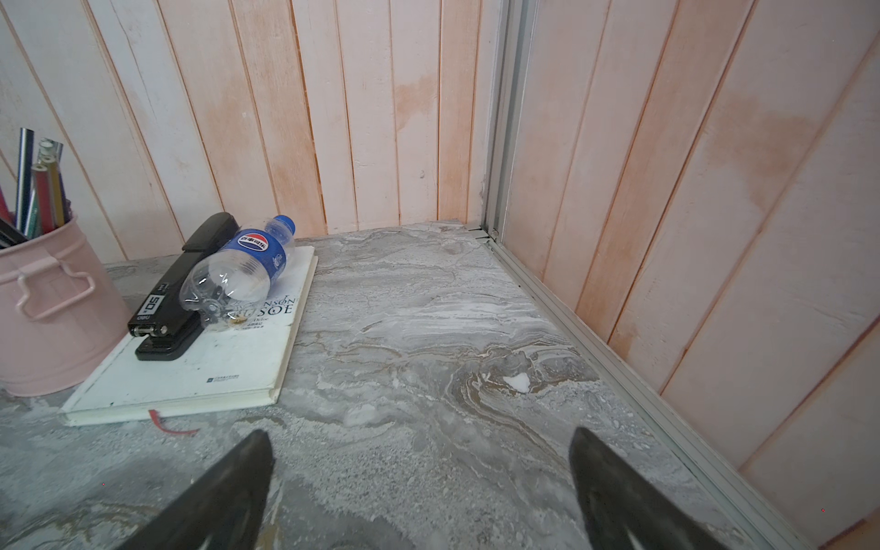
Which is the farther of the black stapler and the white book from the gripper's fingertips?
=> The black stapler
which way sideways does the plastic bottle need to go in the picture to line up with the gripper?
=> Right
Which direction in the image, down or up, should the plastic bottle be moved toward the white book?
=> Down
